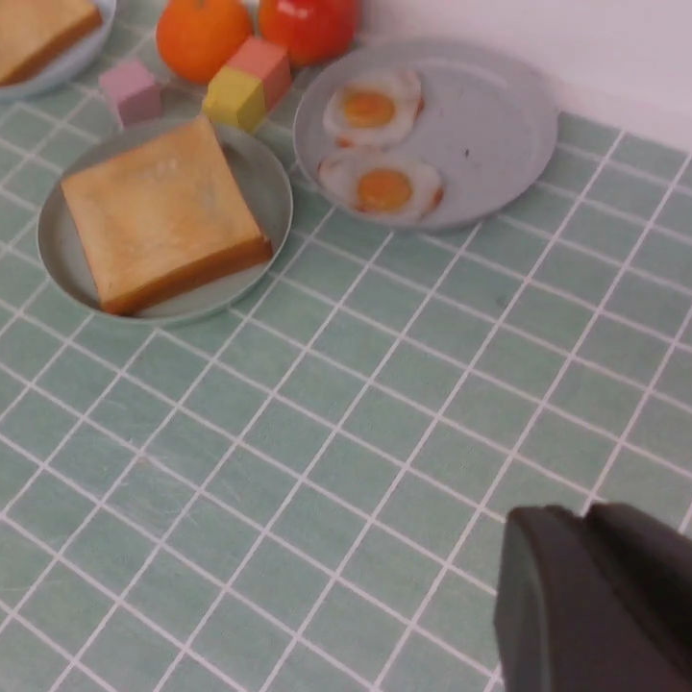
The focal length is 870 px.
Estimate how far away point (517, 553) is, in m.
0.099
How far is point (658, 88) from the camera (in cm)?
62.4
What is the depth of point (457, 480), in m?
0.516
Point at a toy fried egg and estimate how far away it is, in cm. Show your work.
Location: (374, 107)
Endpoints: (324, 116), (423, 104)
Apparent size = √((423 - 324)² + (116 - 104)²) = 100 px
Actual size ≈ 7.5 cm
Distance from the camera = focal length × actual size / apparent size = 870 × 7.5 / 100 = 65.2 cm
